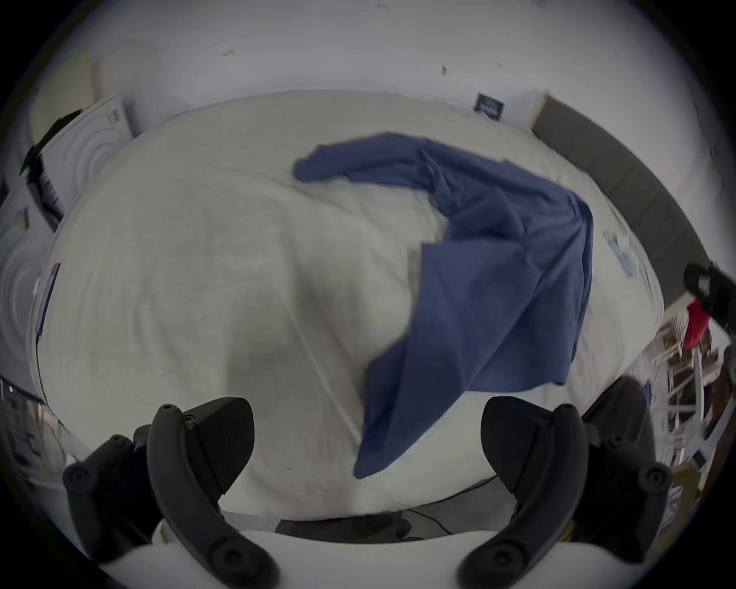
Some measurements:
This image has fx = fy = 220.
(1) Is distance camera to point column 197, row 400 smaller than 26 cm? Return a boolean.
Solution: True
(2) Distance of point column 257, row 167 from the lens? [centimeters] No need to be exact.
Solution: Roughly 20 cm
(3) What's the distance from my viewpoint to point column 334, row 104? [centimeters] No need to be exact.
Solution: Roughly 30 cm
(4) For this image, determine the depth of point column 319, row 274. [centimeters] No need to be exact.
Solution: Roughly 15 cm
